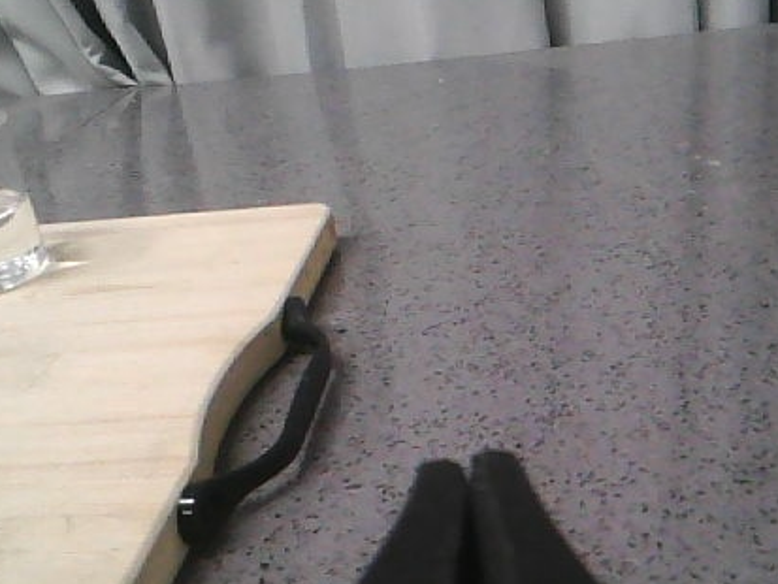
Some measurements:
Would the gripper have to move left or right to meet the black strap handle? left
Would the gripper still be short of the black strap handle after advancing 20 centimetres in the direction it points? Yes or no? no
